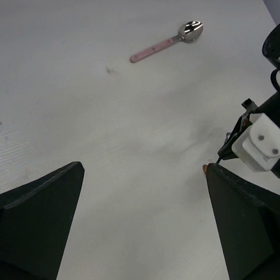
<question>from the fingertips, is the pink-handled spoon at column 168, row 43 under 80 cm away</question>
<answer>Yes</answer>
